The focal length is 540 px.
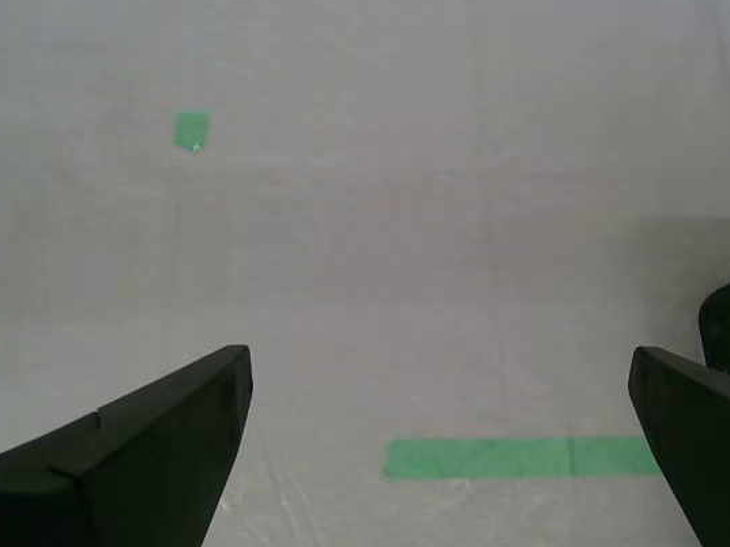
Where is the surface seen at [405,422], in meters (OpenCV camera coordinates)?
(0.020, 0.075, 0.267)

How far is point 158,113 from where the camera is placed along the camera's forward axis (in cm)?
32.3

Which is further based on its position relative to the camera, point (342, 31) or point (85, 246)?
point (342, 31)

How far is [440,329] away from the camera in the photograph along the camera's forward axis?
0.931 ft

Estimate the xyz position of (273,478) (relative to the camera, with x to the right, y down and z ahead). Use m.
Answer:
(-0.044, 0.098, 0.257)

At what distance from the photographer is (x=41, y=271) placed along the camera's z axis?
288 millimetres

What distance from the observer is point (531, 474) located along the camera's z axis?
26.1 cm

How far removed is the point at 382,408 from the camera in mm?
269

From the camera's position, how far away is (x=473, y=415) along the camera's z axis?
0.27 m

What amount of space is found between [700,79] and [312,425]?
33.4cm

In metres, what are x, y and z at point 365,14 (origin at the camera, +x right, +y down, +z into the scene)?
(0.001, -0.171, 0.353)

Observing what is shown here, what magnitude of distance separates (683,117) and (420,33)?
179 millimetres

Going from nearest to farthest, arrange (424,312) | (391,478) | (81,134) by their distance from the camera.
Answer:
(391,478) < (424,312) < (81,134)

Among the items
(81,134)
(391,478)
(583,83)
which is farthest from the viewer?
(583,83)

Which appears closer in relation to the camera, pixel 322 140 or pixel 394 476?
pixel 394 476

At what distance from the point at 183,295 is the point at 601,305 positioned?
0.23 m

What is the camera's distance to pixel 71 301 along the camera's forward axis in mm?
283

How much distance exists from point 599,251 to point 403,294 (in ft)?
0.39

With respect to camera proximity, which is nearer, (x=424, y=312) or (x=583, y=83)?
(x=424, y=312)

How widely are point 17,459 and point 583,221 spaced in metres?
0.30

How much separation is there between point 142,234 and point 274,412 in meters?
0.12

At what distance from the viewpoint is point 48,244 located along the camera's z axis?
294mm

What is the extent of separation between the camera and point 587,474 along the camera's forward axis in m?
0.26
